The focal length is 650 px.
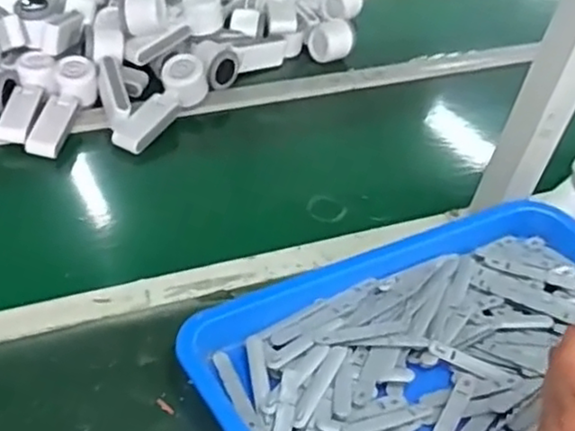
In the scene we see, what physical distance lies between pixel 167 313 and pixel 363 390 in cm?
20.1

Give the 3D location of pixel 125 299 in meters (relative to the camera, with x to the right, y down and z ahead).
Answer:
(-0.164, 0.085, 0.633)

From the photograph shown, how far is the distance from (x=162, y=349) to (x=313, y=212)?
293 mm

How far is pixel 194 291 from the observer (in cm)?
65.9

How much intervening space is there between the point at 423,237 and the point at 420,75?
44.7cm

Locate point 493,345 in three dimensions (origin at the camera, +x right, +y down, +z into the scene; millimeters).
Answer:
(191, 127, 648)

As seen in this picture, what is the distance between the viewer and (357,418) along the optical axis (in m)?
0.55

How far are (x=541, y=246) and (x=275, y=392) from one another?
0.38 m

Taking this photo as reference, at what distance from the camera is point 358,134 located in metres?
1.29

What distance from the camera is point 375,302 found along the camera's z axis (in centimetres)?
65.5

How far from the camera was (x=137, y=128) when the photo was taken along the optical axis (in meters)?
0.85

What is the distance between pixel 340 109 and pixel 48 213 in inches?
23.59

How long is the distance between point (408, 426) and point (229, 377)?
0.523ft

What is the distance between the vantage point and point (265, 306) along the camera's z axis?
62.4 centimetres

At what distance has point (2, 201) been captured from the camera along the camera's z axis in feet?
2.68

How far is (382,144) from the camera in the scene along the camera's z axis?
4.299 ft

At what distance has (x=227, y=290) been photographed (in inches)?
26.21

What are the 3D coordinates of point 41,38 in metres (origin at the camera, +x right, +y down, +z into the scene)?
(-0.334, -0.238, 0.876)
